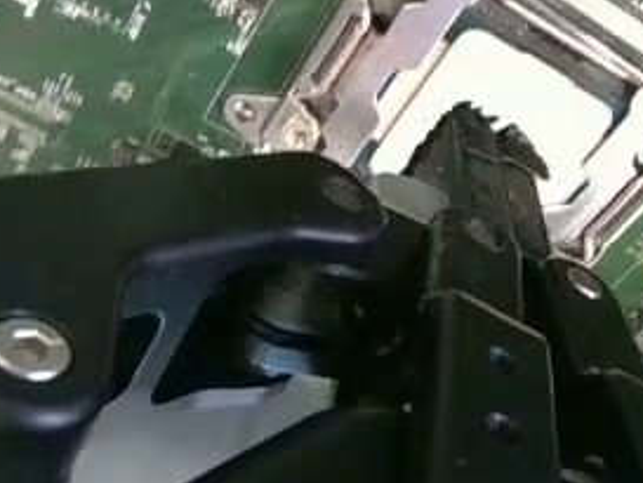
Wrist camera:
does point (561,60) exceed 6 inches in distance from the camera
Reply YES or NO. YES
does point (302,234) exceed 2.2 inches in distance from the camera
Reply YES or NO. YES
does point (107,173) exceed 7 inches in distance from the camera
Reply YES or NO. NO
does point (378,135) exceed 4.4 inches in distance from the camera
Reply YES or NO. YES
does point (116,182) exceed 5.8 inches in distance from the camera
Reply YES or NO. NO
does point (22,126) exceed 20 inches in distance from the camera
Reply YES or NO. NO
